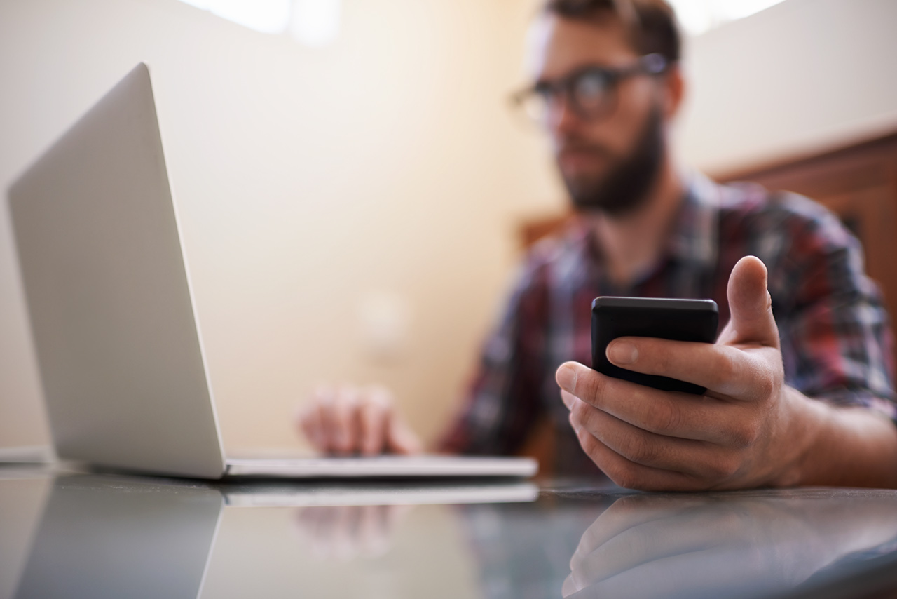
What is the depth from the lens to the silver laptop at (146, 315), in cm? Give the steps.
Edge pixels: (129, 73), (527, 478)
Physical size across the line of sight ~ 39.2 cm
Apparent size = sqrt((527 - 129)**2 + (478 - 73)**2) = 568 px
Focal length ~ 550 px
Distance = focal length * physical size / apparent size = 550 * 39.2 / 568 = 38.0 cm
